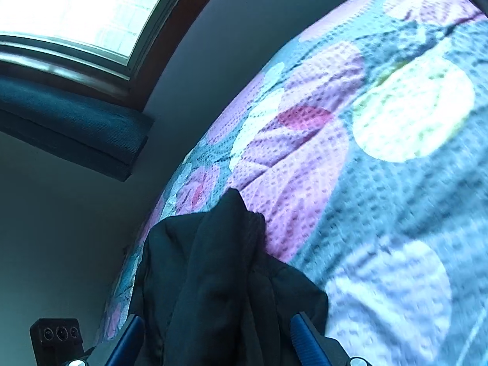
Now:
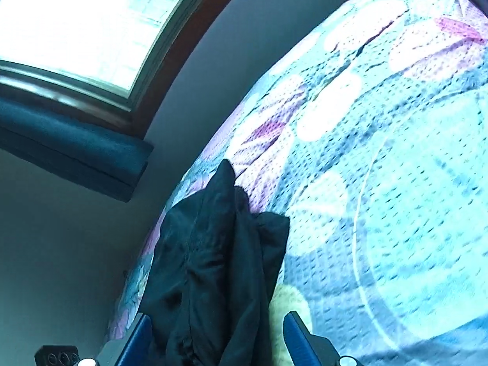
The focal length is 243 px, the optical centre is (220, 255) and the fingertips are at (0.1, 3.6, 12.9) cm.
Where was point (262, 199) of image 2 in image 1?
[289, 238]
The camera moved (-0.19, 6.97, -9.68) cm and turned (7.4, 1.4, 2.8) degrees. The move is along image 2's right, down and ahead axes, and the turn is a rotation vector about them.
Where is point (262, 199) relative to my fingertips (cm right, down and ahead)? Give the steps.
Same point in image 1: (289, 238)
Lens distortion: small
With the camera's turn undone = (289, 238) rotated by (-7.4, -1.4, -2.8) degrees = (282, 266)
Disparity in y = 266 - 199 = 67 px
Pixels from centre = 266 - 255 = 11 px
Depth = (focal length * move down - pixels from centre * move ahead) / disparity = (243 * 6.97 - 11 * (-9.68)) / 67 = (1693.71 - (-106.48)) / 67 = 1800.19 / 67 = 26.9 cm
Right of the camera: about 4.8 cm
Down from the camera: about -6.4 cm
From the fingertips = (right, down, depth) - fingertips = (4.8, -6.4, 26.9) - (0.1, 3.6, 12.9) = (4.7, -10.0, 14.0) cm
Between the fingers? no
